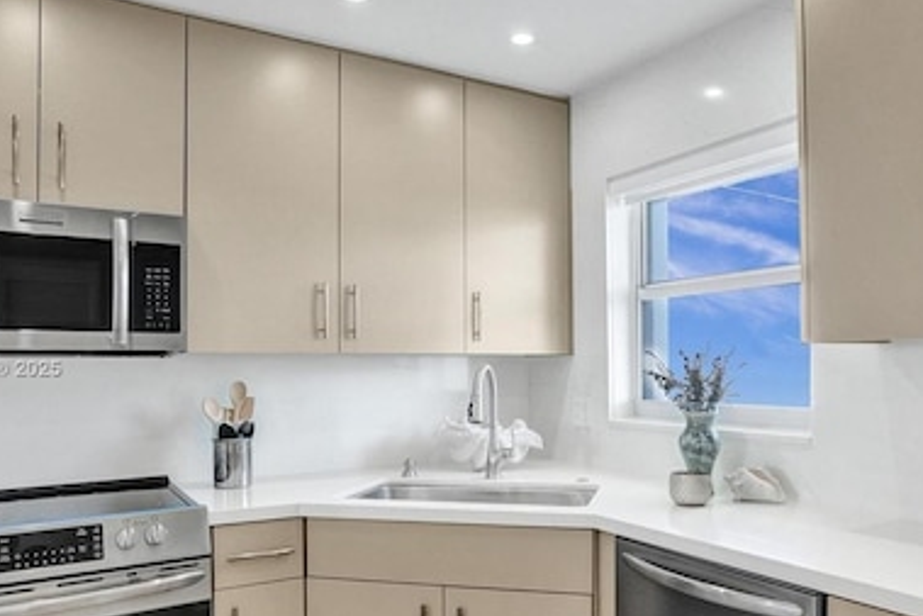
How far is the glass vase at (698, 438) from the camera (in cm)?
229.9
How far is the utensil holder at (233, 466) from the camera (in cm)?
255.1
